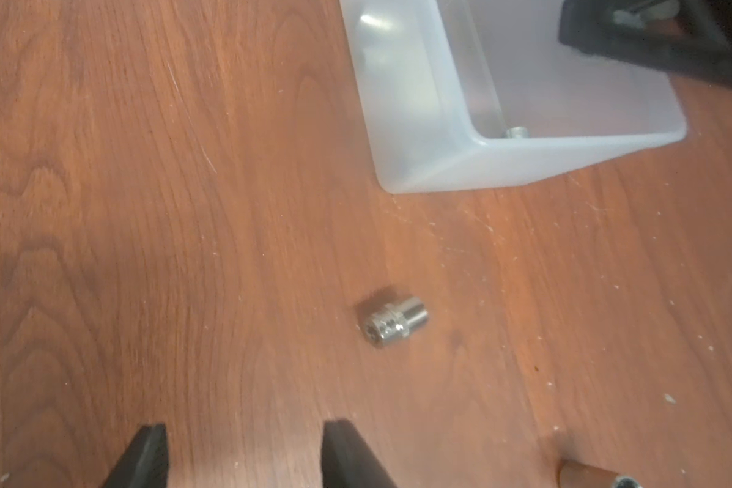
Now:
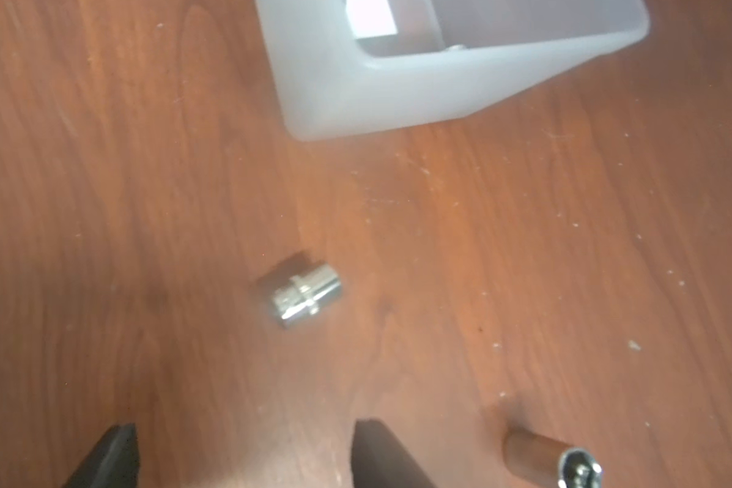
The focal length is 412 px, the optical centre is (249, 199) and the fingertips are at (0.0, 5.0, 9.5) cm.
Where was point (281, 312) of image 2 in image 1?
[379, 333]
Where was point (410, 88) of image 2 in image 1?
[497, 158]
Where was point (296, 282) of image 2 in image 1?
[390, 309]
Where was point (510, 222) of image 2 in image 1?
[561, 278]
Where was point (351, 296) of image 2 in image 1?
[429, 327]
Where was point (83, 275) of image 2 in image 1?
[218, 286]
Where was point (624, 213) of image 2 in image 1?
[658, 280]
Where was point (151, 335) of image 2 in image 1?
[269, 341]
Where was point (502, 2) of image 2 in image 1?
[558, 97]
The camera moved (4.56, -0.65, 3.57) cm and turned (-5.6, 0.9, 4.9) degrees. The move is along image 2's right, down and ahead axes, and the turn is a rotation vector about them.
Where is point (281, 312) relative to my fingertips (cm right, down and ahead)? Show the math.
Match in image 1: (379, 333)
Lens distortion: small
With the camera's turn undone = (379, 333) rotated by (5.6, -0.9, -4.9) degrees = (378, 278)
Shift in x = 378 − 281 = 97 px
Pixels from centre = 378 − 249 = 129 px
Depth = (focal length × move right − pixels from centre × move ahead) / shift = (412 × 4.56 − 129 × 3.57) / 97 = (1878.72 − 460.53) / 97 = 1418.19 / 97 = 14.6 cm
Right of the camera ≈ 1.1 cm
Down from the camera ≈ 3.8 cm
Offset = (right, down, depth) − fingertips = (1.1, 3.8, 14.6) − (0.0, 5.0, 9.5) = (1.1, -1.2, 5.1) cm
If I closed now, would that point be between the fingertips? no
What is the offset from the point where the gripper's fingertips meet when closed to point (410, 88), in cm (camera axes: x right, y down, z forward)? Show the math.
Match in image 1: (497, 158)
Lens distortion: small
With the camera's turn undone = (497, 158) rotated by (5.6, -0.9, -4.9) degrees = (486, 96)
Shift in x = 486 − 410 = 76 px
Pixels from centre = 486 − 249 = 237 px
Depth = (focal length × move right − pixels from centre × move ahead) / shift = (412 × 4.56 − 237 × 3.57) / 76 = (1878.72 − 846.09) / 76 = 1032.63 / 76 = 13.6 cm
Right of the camera ≈ 5.3 cm
Down from the camera ≈ -3.4 cm
Offset = (right, down, depth) − fingertips = (5.3, -3.4, 13.6) − (0.0, 5.0, 9.5) = (5.3, -8.4, 4.1) cm
If I closed now, would that point be between the fingertips? no
